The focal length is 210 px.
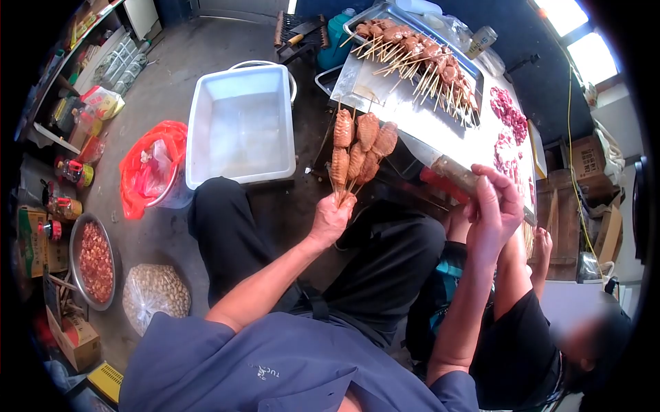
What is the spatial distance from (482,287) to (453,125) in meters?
0.377

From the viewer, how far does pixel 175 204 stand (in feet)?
1.997

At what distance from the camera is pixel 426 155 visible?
0.971 feet

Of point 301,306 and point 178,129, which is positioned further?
point 178,129

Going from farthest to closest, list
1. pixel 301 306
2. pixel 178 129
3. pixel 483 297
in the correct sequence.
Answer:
pixel 178 129 > pixel 301 306 > pixel 483 297

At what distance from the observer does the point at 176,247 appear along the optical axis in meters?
0.674

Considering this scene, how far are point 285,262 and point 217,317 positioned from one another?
0.152 metres

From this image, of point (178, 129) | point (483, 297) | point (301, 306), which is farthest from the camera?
point (178, 129)

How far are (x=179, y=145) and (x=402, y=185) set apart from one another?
877mm

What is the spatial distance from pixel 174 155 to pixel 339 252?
691 millimetres

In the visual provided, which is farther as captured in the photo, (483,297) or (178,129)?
(178,129)

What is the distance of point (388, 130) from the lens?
0.370m

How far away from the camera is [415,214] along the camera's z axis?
1.472 ft

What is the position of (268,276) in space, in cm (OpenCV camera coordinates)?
(-10.1, 11.0, 33.4)

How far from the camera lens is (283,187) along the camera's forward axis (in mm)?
806

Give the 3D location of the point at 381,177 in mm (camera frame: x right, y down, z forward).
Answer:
(231, -147, 897)

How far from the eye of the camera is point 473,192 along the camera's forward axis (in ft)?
0.717

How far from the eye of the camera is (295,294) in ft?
1.432

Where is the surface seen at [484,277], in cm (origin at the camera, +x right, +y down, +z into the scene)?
(20.5, 8.8, 21.2)

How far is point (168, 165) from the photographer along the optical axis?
1.615 feet

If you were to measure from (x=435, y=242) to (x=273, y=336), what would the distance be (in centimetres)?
34.0

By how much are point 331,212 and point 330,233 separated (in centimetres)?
4.0
